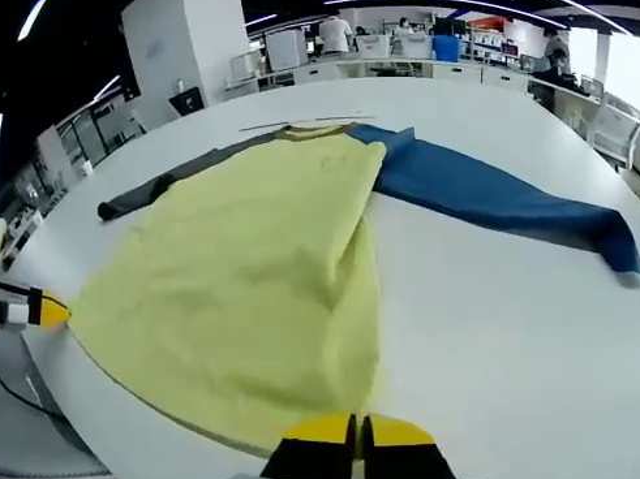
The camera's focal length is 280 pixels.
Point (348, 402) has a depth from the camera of 11.1 centimeters.
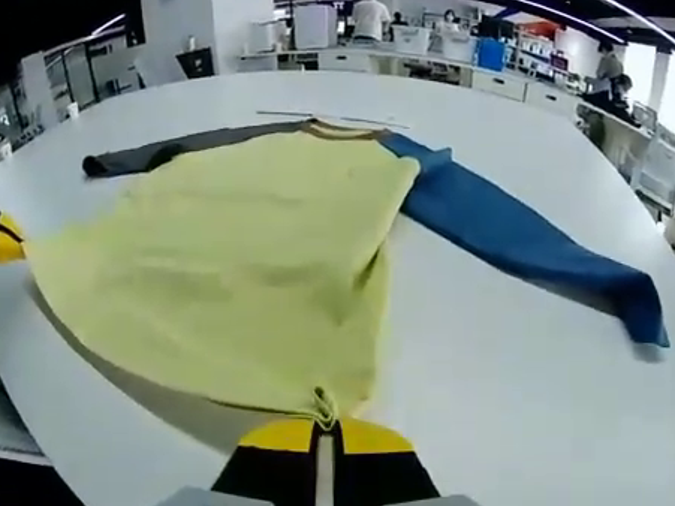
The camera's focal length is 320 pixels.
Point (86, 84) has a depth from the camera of 390.8 centimeters.
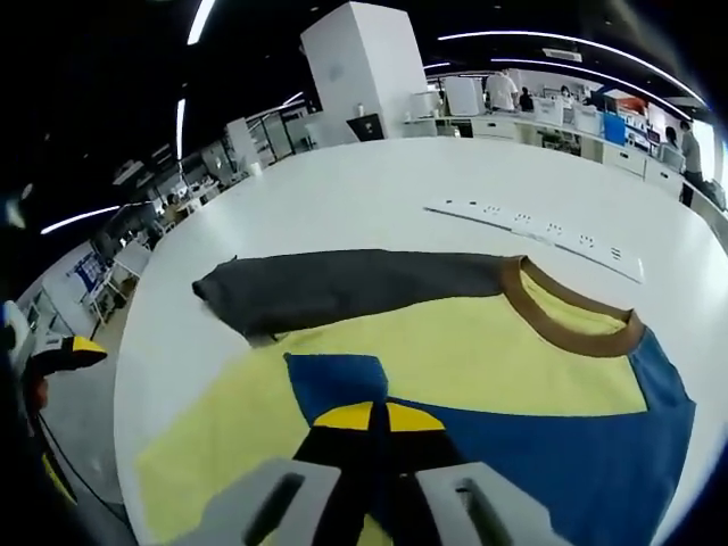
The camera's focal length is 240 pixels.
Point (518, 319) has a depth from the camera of 15.0 centimeters.
